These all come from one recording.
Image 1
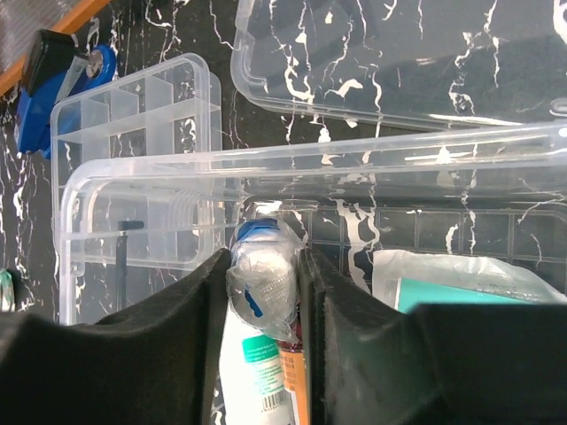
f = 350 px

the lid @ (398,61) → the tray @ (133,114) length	231 mm.
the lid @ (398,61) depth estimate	197 mm.
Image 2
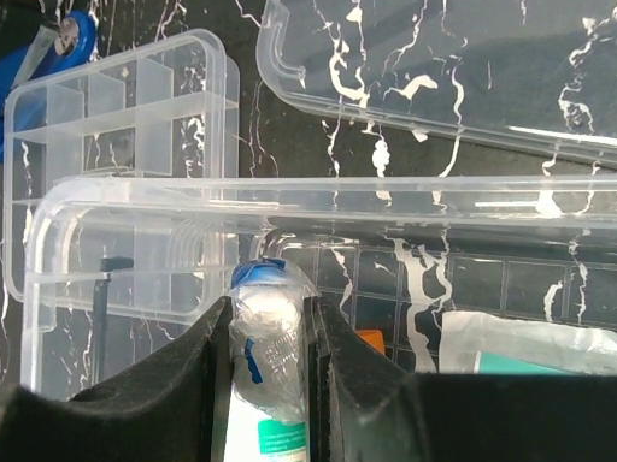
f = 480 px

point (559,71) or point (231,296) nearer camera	Point (231,296).
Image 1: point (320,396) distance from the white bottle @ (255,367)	115 mm.
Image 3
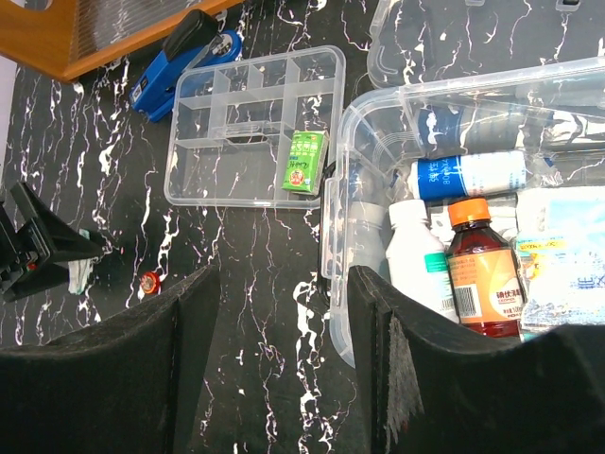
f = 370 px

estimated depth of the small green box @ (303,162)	348 mm.
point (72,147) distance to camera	542 mm.
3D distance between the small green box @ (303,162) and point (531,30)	215 mm.
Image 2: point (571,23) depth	185 mm.
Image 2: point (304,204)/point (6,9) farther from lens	Point (6,9).
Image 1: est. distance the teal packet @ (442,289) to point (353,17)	165 mm.
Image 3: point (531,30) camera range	298 mm.
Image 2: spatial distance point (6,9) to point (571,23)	311 mm.
